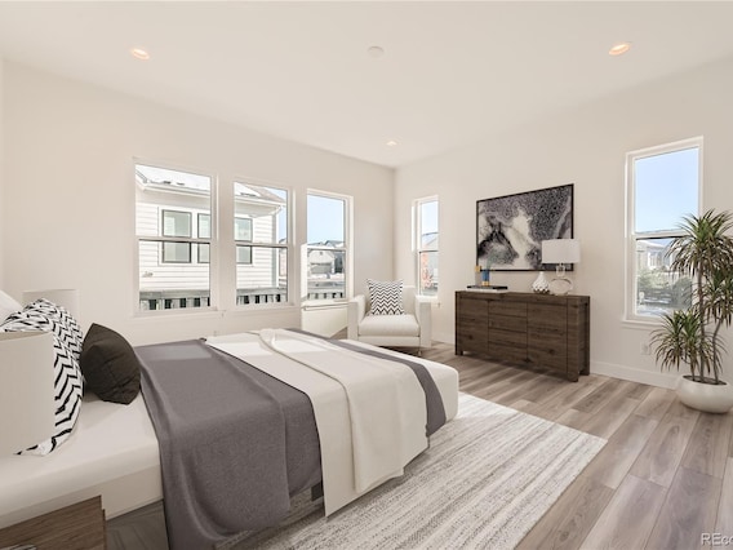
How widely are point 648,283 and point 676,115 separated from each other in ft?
4.97

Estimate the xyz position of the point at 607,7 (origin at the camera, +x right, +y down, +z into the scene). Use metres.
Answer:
(1.54, -1.72, 2.11)

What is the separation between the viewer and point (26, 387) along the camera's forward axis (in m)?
0.74

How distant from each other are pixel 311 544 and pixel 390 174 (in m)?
5.10

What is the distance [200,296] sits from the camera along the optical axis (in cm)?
391

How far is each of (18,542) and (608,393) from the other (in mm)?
3632

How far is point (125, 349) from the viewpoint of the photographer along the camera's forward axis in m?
1.57

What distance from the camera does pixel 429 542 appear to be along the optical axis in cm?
136

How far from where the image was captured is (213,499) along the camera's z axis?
47.0 inches

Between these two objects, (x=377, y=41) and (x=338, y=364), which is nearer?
(x=338, y=364)

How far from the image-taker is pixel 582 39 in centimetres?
241

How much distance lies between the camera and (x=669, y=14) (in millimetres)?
2184

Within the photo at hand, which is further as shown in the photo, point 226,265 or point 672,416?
point 226,265

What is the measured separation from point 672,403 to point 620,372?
0.62m

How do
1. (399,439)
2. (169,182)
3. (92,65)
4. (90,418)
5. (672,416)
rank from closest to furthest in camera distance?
(90,418) → (399,439) → (672,416) → (92,65) → (169,182)

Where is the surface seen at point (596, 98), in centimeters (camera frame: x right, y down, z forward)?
(230, -176, 329)

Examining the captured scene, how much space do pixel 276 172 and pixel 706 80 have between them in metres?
4.35

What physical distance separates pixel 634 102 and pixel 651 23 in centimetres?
105

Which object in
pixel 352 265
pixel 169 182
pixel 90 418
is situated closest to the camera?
pixel 90 418

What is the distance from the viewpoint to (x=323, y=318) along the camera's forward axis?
4.77 metres

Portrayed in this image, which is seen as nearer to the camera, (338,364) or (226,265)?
(338,364)

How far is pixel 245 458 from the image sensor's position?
127 centimetres

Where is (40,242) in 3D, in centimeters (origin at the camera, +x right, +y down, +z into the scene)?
(-285, -29, 296)
